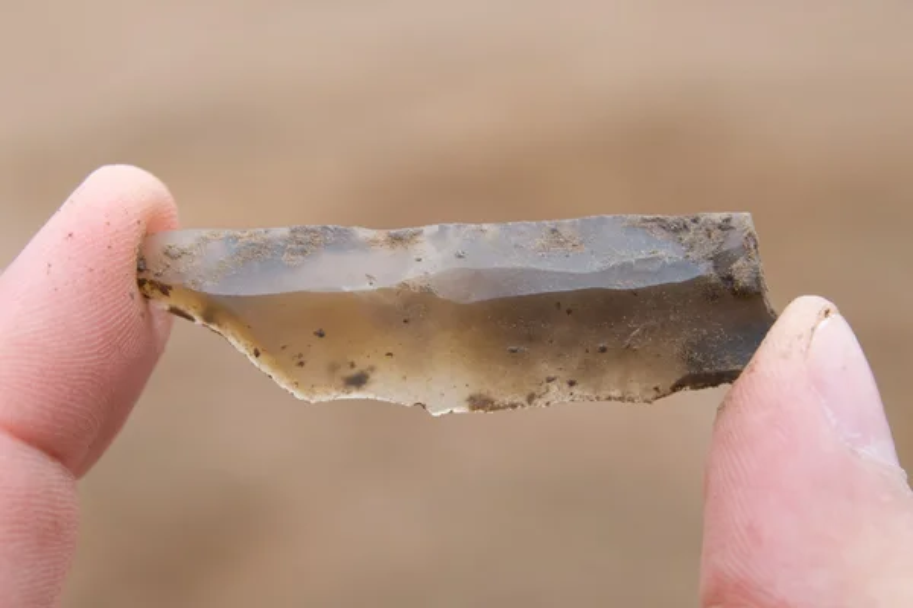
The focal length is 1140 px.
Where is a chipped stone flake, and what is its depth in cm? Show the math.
Position in the image: (475, 306)
Edge pixels: (146, 297), (772, 310)
Apparent size = √((772 − 146)² + (310 − 297)²) = 626 px
Actual size ≈ 6.1 cm
Distance from the camera = focal length × actual size ÷ apparent size = 1140 × 6.1 ÷ 626 = 11.1 cm
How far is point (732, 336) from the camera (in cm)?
11.1
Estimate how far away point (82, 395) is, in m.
0.12
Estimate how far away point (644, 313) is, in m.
0.11
